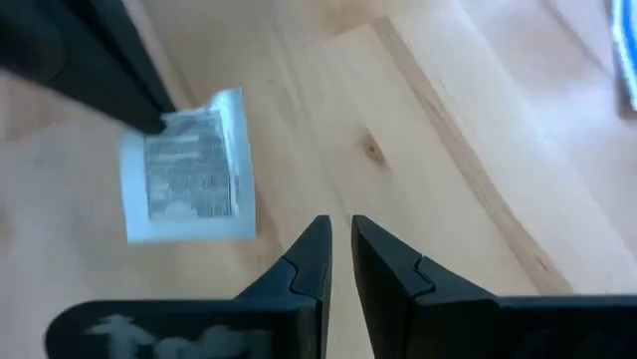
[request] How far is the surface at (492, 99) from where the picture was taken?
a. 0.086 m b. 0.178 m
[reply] b. 0.178 m
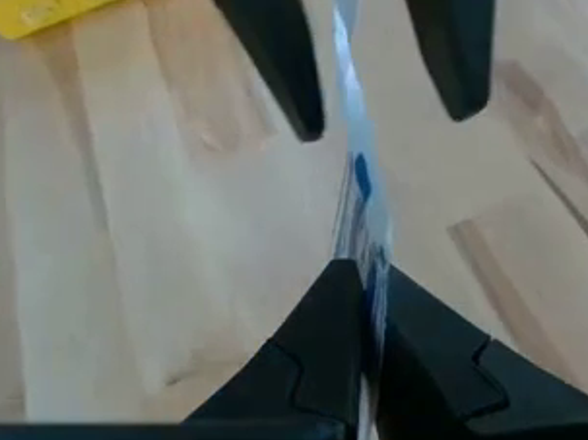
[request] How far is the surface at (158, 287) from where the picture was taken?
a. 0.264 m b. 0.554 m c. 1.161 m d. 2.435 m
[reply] a. 0.264 m
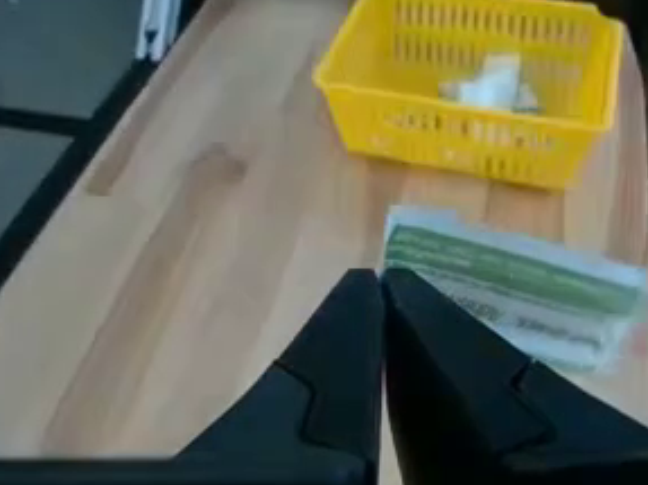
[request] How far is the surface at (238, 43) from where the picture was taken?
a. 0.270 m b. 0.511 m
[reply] b. 0.511 m
